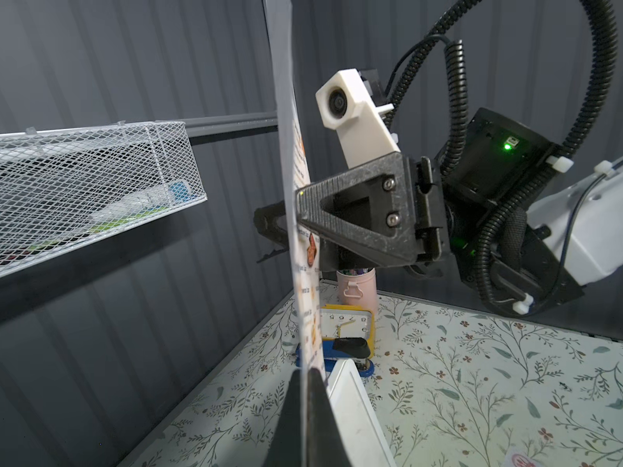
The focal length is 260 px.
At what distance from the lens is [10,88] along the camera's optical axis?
0.29 m

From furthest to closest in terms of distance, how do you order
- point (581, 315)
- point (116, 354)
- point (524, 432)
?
1. point (581, 315)
2. point (116, 354)
3. point (524, 432)

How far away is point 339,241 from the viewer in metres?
0.13

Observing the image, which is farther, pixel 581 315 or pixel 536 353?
pixel 581 315

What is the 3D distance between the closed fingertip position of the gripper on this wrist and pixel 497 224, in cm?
18.3

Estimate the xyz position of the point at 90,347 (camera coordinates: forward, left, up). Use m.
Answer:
(0.384, 0.333, -0.161)

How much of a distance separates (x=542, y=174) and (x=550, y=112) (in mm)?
404

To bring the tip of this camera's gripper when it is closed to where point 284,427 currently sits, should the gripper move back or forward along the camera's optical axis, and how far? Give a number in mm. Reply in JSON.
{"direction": "back", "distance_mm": 28}

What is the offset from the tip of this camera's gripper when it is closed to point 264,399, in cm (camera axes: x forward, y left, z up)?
(37.7, 8.3, -23.2)

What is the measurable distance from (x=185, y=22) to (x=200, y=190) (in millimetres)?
313

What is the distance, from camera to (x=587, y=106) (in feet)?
0.51

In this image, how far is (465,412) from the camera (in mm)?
408

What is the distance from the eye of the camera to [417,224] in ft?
0.51

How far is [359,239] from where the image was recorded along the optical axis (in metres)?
0.13

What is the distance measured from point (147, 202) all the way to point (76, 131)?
0.10 m

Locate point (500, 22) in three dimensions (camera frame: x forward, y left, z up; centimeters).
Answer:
(44.9, -31.8, 33.4)

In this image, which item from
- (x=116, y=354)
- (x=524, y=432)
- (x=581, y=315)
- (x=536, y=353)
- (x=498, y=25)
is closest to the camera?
(x=524, y=432)

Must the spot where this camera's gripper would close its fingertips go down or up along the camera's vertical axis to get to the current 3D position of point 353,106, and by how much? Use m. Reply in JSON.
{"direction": "up", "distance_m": 0.132}

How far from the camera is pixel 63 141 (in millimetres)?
258

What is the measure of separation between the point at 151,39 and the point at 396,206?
500mm

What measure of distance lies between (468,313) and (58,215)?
2.347 feet

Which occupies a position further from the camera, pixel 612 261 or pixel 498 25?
pixel 498 25

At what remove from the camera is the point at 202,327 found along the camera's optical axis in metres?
0.55

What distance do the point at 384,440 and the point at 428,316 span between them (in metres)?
0.37

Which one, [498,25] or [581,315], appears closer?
[498,25]

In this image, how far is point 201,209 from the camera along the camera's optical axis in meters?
0.53

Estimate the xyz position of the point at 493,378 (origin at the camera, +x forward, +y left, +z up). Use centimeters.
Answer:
(45.0, -30.7, -22.9)
